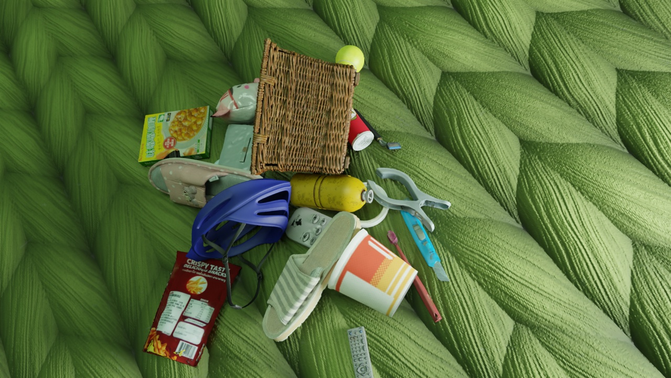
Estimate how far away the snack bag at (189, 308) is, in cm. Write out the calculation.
Opposite edges: (208, 259), (172, 360)
Physical size across the line of sight ≈ 20.7 cm
Apparent size = √((208 - 172)² + (360 - 259)²) = 107 px
Focal length ≈ 480 px
Depth = focal length × physical size / apparent size = 480 × 20.7 / 107 = 92.9 cm
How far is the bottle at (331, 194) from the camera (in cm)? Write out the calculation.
Opposite edges: (291, 190), (373, 197)
Physical size across the line of sight ≈ 16.2 cm
Apparent size = √((373 - 291)² + (197 - 190)²) = 82 px
Depth = focal length × physical size / apparent size = 480 × 16.2 / 82 = 94.8 cm
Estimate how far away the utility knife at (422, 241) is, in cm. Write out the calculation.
Opposite edges: (407, 212), (443, 281)
Physical size across the line of sight ≈ 14.8 cm
Apparent size = √((443 - 407)² + (281 - 212)²) = 78 px
Depth = focal length × physical size / apparent size = 480 × 14.8 / 78 = 91.1 cm
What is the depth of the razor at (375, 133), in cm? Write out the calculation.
Opposite edges: (354, 110), (401, 148)
Physical size across the line of sight ≈ 13.0 cm
Apparent size = √((401 - 354)² + (148 - 110)²) = 60 px
Depth = focal length × physical size / apparent size = 480 × 13.0 / 60 = 104.0 cm
